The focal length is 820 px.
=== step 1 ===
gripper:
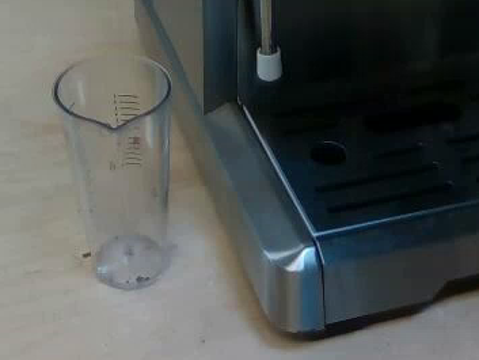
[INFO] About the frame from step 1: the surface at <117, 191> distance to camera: 14.8 inches
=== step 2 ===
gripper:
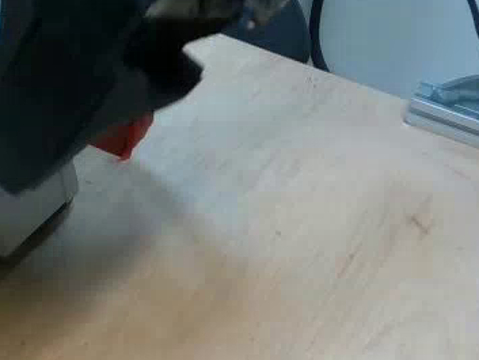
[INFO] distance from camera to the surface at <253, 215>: 19.5 inches
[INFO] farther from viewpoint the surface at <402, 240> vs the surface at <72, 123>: the surface at <402, 240>
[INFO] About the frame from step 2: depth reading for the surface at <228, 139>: 22.0 inches
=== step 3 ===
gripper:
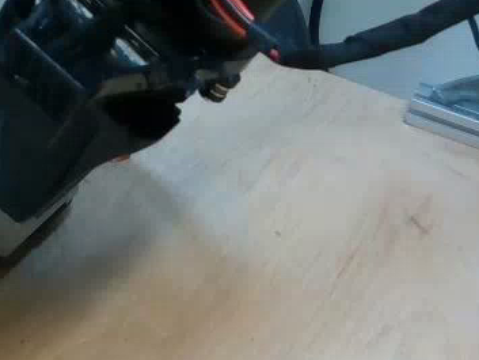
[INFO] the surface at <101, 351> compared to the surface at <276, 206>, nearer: the surface at <101, 351>
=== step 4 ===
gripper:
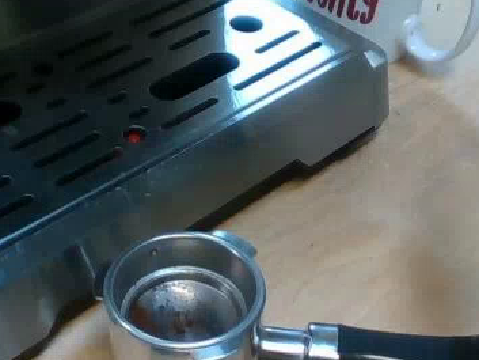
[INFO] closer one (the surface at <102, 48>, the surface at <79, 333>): the surface at <79, 333>
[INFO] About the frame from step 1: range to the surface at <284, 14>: 17.2 inches
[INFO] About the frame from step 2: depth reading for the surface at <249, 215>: 19.5 inches
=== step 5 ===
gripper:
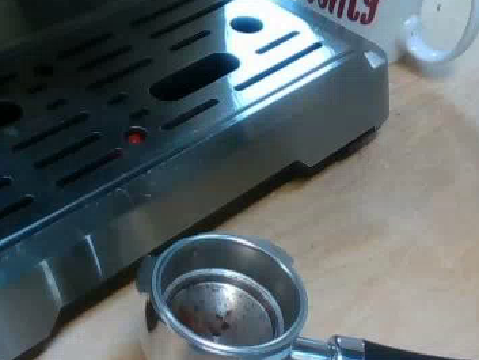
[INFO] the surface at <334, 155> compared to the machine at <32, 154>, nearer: the machine at <32, 154>
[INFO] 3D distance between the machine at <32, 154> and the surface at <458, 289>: 8.3 inches
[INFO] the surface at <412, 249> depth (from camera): 16.6 inches
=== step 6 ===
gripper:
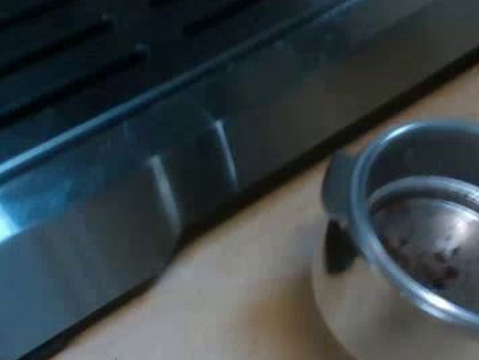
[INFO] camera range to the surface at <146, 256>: 8.6 inches
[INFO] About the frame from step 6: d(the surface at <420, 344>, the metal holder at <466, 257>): 1.5 inches
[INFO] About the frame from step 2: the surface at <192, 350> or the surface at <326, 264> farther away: the surface at <326, 264>
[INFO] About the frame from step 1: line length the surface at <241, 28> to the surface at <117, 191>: 4.4 inches
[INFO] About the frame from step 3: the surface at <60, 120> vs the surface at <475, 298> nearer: the surface at <60, 120>
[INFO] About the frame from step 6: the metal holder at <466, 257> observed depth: 7.9 inches
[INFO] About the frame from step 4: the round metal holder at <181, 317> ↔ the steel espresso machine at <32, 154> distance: 4.2 inches
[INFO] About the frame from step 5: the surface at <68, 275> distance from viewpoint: 13.0 inches
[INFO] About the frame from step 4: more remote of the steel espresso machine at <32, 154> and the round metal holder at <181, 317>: the steel espresso machine
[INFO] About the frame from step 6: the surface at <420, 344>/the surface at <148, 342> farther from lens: the surface at <148, 342>
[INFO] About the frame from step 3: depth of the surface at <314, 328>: 16.8 inches
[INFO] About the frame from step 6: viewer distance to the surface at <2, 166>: 7.6 inches
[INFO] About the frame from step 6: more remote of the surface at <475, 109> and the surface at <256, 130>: the surface at <475, 109>
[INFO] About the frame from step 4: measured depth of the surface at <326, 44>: 17.9 inches
